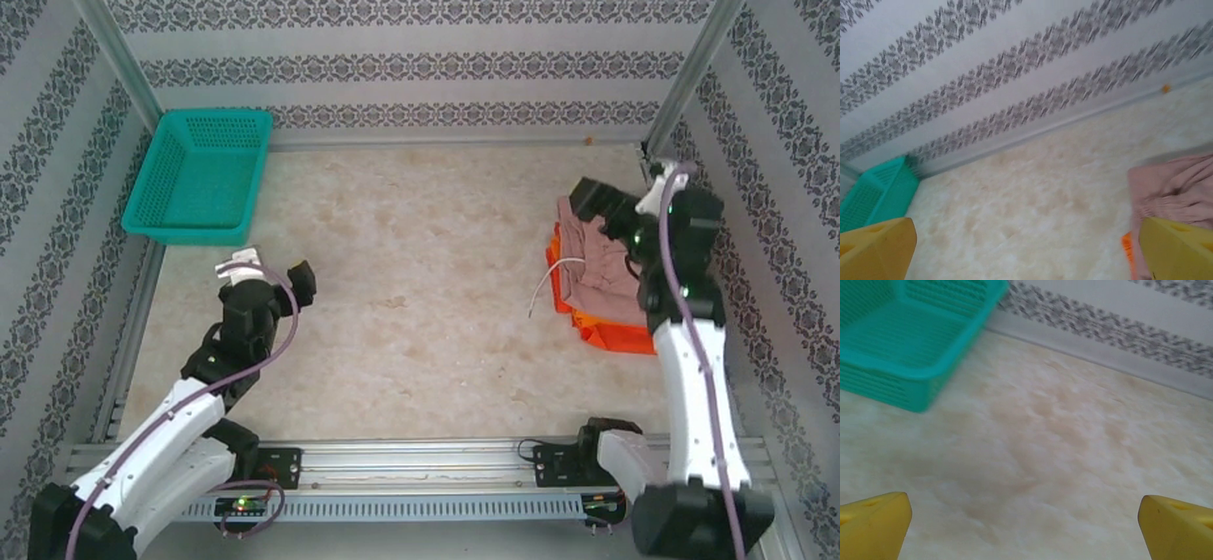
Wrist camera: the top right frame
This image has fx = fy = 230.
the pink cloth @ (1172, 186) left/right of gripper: right
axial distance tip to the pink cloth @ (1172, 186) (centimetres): 19
